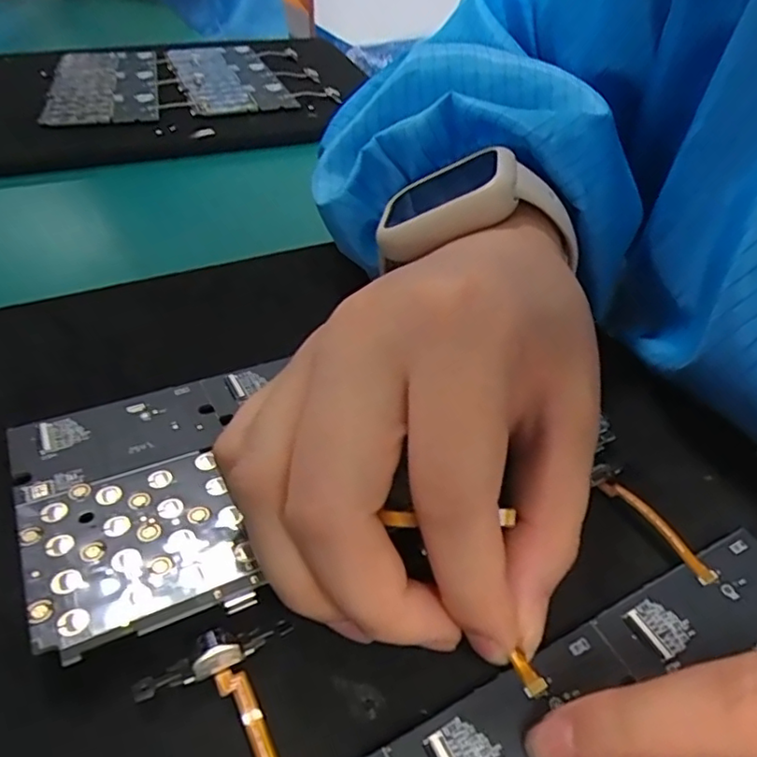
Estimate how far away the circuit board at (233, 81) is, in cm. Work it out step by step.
Endpoints: (166, 52), (300, 106)
Actual size: about 12.4 cm
Size in the image = sqrt((300 - 166)^2 + (106 - 52)^2) = 144 px
Focal length: about 610 px
Depth = focal length * actual size / size in the image = 610 * 12.4 / 144 = 52.5 cm
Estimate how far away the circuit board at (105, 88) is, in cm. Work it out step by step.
Endpoints: (38, 119), (159, 114)
Actual size: about 9.9 cm
Size in the image = sqrt((159 - 38)^2 + (119 - 114)^2) = 121 px
Depth = focal length * actual size / size in the image = 610 * 9.9 / 121 = 49.9 cm
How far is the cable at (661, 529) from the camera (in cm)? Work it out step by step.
Endpoints: (605, 479), (715, 582)
Actual size: about 4.0 cm
Size in the image = sqrt((715 - 605)^2 + (582 - 479)^2) = 151 px
Depth = focal length * actual size / size in the image = 610 * 4.0 / 151 = 16.2 cm
